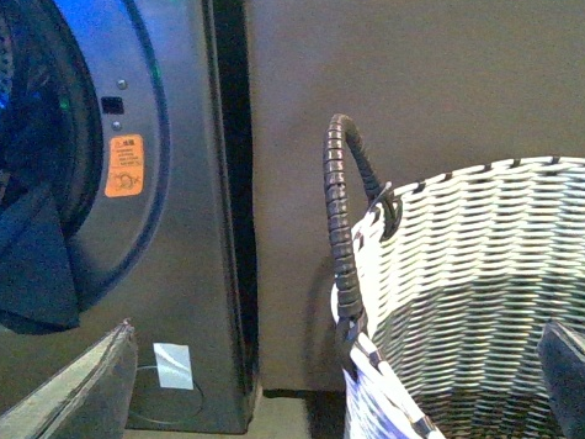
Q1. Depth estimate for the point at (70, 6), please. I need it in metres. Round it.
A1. 0.39

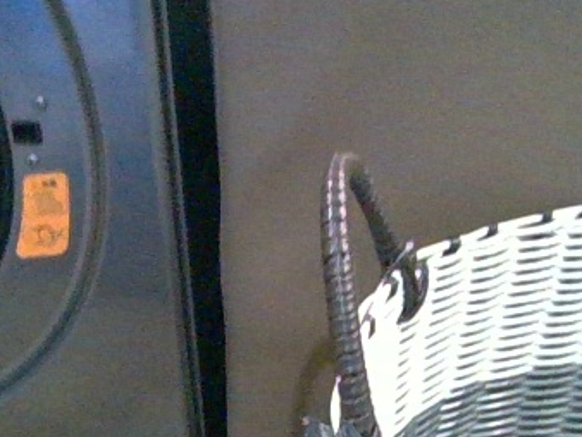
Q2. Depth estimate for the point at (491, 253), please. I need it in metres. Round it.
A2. 0.41

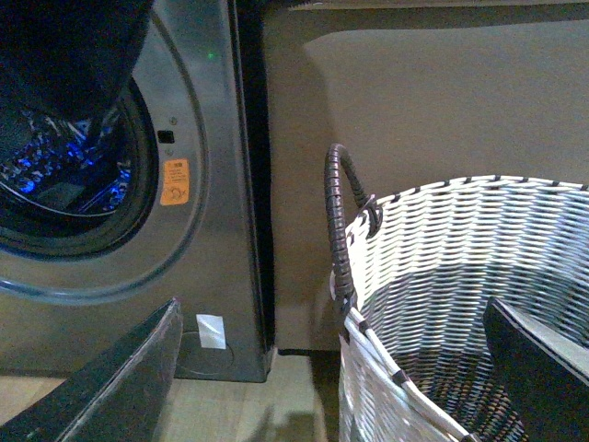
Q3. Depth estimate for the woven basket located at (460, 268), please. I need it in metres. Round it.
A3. 0.48

